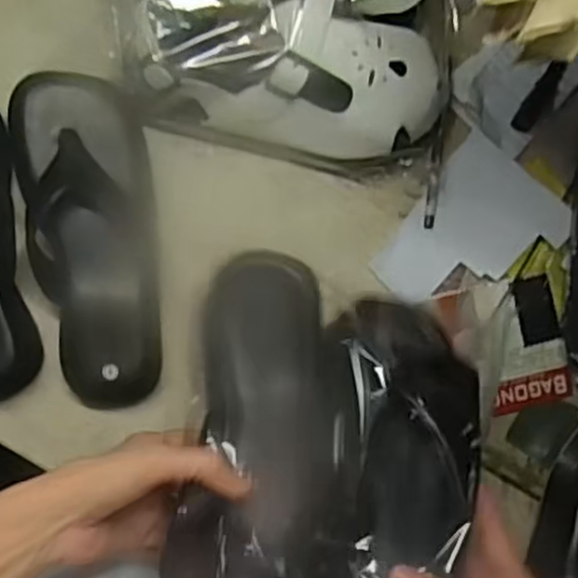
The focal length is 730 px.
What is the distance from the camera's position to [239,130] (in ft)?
1.866

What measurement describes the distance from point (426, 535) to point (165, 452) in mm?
150

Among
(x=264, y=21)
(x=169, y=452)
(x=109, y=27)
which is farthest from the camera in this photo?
(x=109, y=27)

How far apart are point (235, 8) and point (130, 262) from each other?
7.40 inches

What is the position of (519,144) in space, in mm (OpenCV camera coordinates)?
(189, -115, 634)

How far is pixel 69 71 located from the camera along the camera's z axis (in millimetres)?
581

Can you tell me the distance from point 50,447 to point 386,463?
284 mm

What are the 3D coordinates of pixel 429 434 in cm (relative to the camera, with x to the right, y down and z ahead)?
(7.7, 8.1, 39.6)

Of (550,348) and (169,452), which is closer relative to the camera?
(169,452)

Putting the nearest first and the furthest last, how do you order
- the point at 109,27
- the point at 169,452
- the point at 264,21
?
the point at 169,452
the point at 264,21
the point at 109,27

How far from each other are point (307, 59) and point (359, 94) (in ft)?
0.152

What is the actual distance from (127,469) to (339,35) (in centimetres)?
33.7

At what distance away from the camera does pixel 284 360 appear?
42.4 centimetres

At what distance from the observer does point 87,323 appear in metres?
0.540

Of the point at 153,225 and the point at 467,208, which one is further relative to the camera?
the point at 467,208

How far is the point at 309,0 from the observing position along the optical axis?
1.734 feet

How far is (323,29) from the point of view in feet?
1.750

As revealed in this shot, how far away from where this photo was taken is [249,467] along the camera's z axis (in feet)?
1.274

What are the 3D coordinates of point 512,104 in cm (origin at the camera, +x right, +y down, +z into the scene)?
(18.3, -14.6, 63.9)

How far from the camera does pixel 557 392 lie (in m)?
0.612

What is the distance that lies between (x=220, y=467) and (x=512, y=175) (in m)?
0.383

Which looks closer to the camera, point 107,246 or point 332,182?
point 107,246

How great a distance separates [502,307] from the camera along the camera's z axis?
61.5cm
